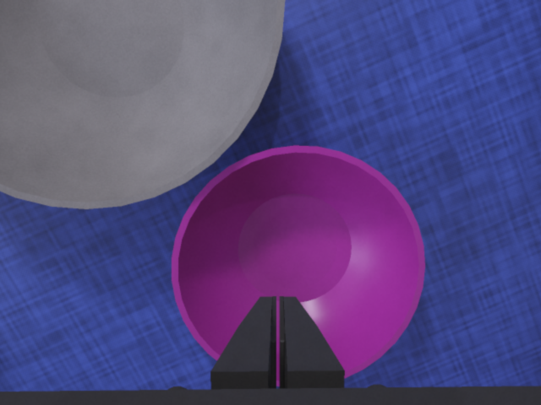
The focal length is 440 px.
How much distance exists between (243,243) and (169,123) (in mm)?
73

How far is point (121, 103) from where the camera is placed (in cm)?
22.3

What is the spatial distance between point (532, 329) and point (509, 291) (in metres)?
0.029

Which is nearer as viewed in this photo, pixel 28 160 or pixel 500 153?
pixel 28 160

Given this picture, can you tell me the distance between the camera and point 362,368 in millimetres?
210

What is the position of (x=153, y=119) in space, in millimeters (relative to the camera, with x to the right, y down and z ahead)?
(-58, -42, 220)

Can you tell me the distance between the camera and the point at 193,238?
0.210 meters

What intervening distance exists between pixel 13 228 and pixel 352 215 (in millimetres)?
182

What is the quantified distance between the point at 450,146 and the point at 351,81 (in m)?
0.065

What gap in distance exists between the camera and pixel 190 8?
0.215 m

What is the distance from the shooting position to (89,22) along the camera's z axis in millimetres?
217

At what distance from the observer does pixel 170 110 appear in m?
0.220

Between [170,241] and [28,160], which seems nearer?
[28,160]

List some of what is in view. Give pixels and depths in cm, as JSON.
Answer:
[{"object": "bowl", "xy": [301, 250], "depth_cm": 23.9}]

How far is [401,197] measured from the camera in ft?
0.638

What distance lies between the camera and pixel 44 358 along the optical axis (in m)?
0.255

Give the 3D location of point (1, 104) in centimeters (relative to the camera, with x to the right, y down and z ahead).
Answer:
(-12.5, -4.6, 20.9)
